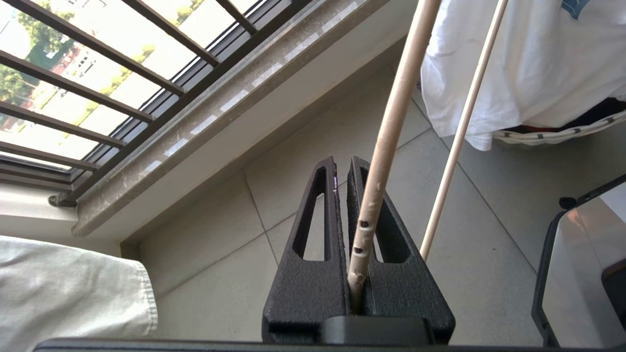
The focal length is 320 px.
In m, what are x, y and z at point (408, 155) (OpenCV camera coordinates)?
(0.272, -0.067, 0.914)

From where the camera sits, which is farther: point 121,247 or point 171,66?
point 121,247

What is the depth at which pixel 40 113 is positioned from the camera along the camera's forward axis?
31.07 inches

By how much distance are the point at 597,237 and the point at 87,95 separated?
106.4 centimetres

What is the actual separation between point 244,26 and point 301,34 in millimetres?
141

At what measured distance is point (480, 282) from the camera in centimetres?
77.4

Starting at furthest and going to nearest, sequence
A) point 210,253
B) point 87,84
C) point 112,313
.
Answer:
point 210,253
point 87,84
point 112,313

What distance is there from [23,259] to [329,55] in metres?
0.758

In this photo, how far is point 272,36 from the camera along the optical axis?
2.743 ft

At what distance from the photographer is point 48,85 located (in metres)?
0.753

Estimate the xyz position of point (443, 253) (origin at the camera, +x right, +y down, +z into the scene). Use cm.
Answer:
(33.3, 19.0, 81.8)

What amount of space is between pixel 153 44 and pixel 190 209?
0.652m

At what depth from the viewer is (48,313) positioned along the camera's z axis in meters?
0.483

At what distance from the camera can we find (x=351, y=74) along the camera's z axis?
95.8cm

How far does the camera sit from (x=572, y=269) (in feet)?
1.633

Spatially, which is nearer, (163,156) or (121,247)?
(163,156)

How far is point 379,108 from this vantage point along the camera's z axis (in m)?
0.980

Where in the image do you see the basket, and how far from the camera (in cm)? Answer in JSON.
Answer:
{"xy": [563, 133], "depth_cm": 47.0}
